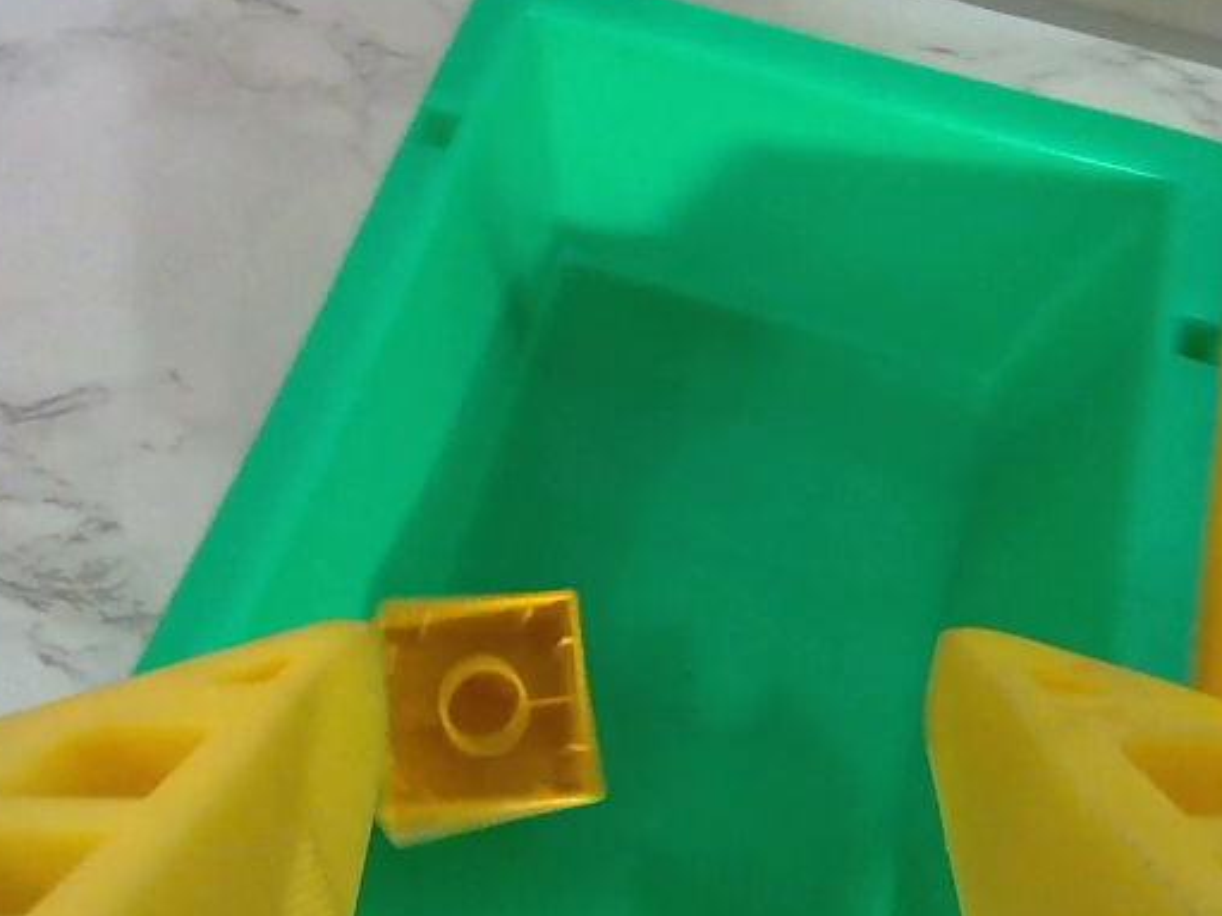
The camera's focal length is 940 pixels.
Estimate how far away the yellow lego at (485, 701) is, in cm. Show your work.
True size ~ 3.2 cm
Endpoints: (479, 598), (492, 823)
Apparent size = sqrt((492 - 479)**2 + (823 - 598)**2) = 225 px
Depth = focal length * true size / apparent size = 940 * 3.2 / 225 = 13.4 cm
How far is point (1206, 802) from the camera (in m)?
0.07
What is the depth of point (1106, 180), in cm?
14.1
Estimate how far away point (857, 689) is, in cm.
18.3
